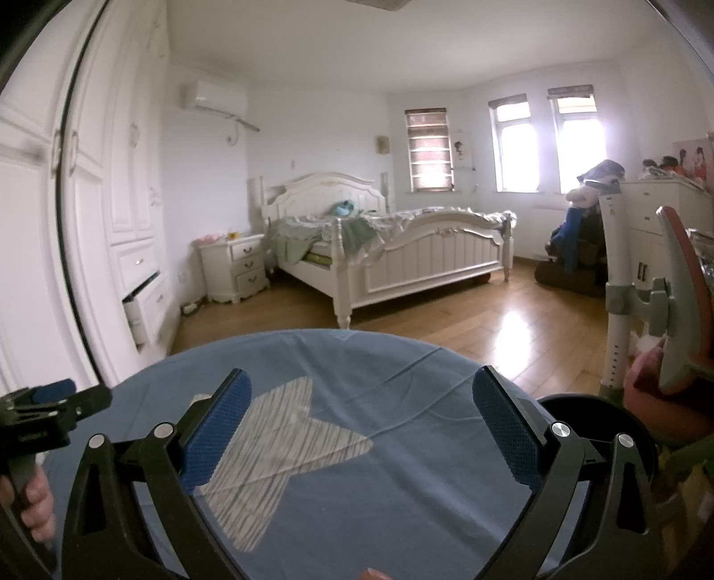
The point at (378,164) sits 3.82 m from the camera.
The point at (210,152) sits 2.35 m from the camera.
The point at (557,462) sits 0.05 m from the camera.
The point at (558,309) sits 1.72 m from the camera.
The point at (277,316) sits 2.06 m from the camera.
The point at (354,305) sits 1.69 m from the camera.
